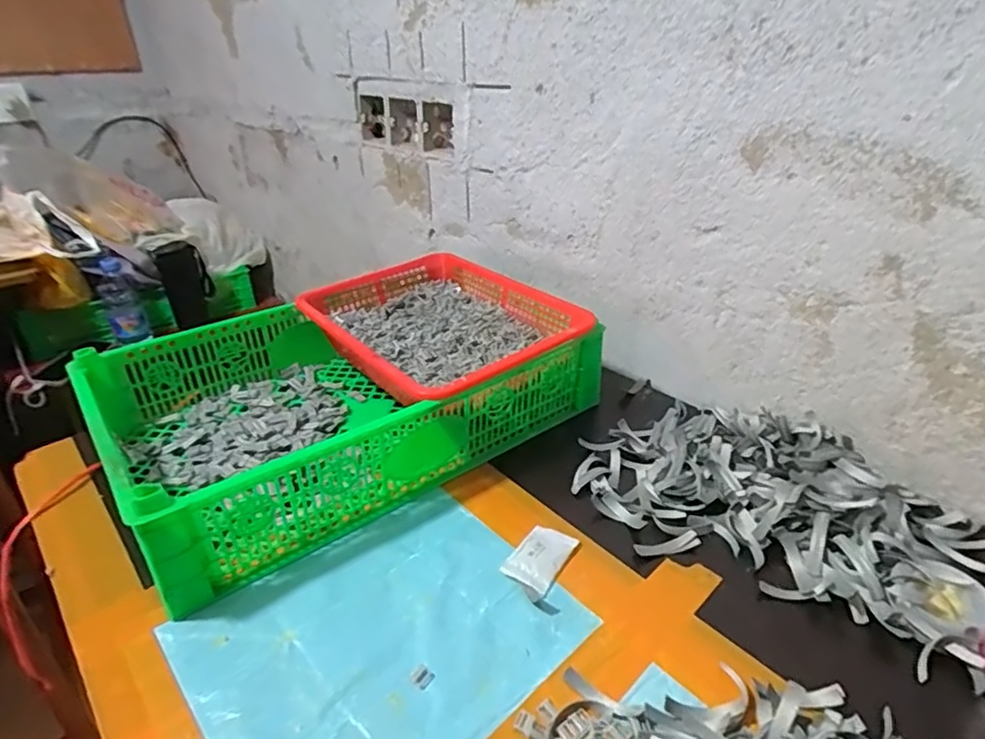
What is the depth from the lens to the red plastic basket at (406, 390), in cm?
67.8
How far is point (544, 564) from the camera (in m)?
0.472
